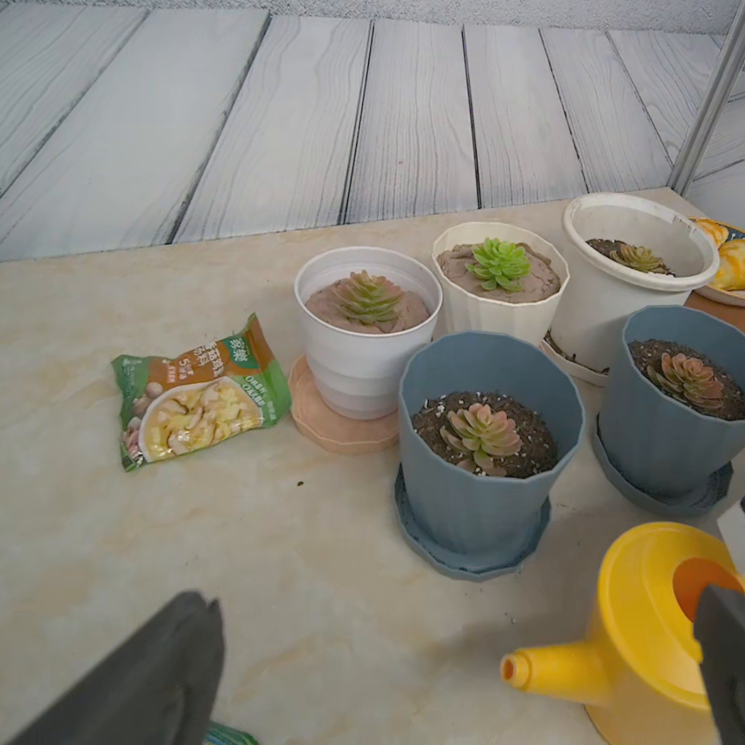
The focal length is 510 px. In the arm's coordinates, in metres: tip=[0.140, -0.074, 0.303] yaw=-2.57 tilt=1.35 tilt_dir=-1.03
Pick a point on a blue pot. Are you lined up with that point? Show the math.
Blue pot: at (666, 444)
Going straight down, the gripper lands: below the image
Error right in the image ~ 0.218 m
Error up in the image ~ 0.221 m
Image right, in the arm's axes = (cos(yaw), sin(yaw)) = (cos(-2.57), sin(-2.57)) = (-0.841, -0.541)
Image up, in the arm's axes = (-sin(yaw), cos(yaw)) = (0.541, -0.841)
Move = error right * image right + error up * image up = 0.218 * (-0.841, -0.541) + 0.221 * (0.541, -0.841) = (-0.064, -0.304) m
New position = tip + move = (0.140, -0.074) + (-0.064, -0.304) = (0.076, -0.378) m
Length of the move = sqrt((-0.064)**2 + (-0.304)**2) = 0.311 m
Lined up (within 0.02 m)? 0.311 >= 0.02, so no
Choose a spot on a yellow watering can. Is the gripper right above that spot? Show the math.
Yellow watering can: at (631, 670)
Going straight down, the gripper lands: below the image
Error right in the image ~ 0.128 m
Error up in the image ~ 0.055 m
Image right, in the arm's axes = (cos(yaw), sin(yaw)) = (cos(-2.57), sin(-2.57)) = (-0.841, -0.541)
Image up, in the arm's axes = (-sin(yaw), cos(yaw)) = (0.541, -0.841)
Move = error right * image right + error up * image up = 0.128 * (-0.841, -0.541) + 0.055 * (0.541, -0.841) = (-0.078, -0.116) m
New position = tip + move = (0.140, -0.074) + (-0.078, -0.116) = (0.062, -0.190) m
Length of the move = sqrt((-0.078)**2 + (-0.116)**2) = 0.140 m
Lined up (within 0.02 m)? 0.140 >= 0.02, so no
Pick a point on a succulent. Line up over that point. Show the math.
Succulent: at (483, 438)
Going straight down, the gripper lands: below the image
Error right in the image ~ 0.062 m
Error up in the image ~ 0.202 m
Image right, in the arm's axes = (cos(yaw), sin(yaw)) = (cos(-2.57), sin(-2.57)) = (-0.841, -0.541)
Image up, in the arm's axes = (-sin(yaw), cos(yaw)) = (0.541, -0.841)
Move = error right * image right + error up * image up = 0.062 * (-0.841, -0.541) + 0.202 * (0.541, -0.841) = (0.057, -0.203) m
New position = tip + move = (0.140, -0.074) + (0.057, -0.203) = (0.197, -0.277) m
Length of the move = sqrt(0.057**2 + (-0.203)**2) = 0.211 m
Lined up to begin with (within 0.02 m)? 0.211 >= 0.02, so no
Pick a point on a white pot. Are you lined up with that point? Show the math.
White pot: at (357, 361)
Going straight down, the gripper lands: below the image
Error right in the image ~ -0.040 m
Error up in the image ~ 0.263 m
Image right, in the arm's axes = (cos(yaw), sin(yaw)) = (cos(-2.57), sin(-2.57)) = (-0.841, -0.541)
Image up, in the arm's axes = (-sin(yaw), cos(yaw)) = (0.541, -0.841)
Move = error right * image right + error up * image up = -0.040 * (-0.841, -0.541) + 0.263 * (0.541, -0.841) = (0.176, -0.200) m
New position = tip + move = (0.140, -0.074) + (0.176, -0.200) = (0.316, -0.274) m
Length of the move = sqrt(0.176**2 + (-0.200)**2) = 0.266 m
Lined up (within 0.02 m)? 0.266 >= 0.02, so no
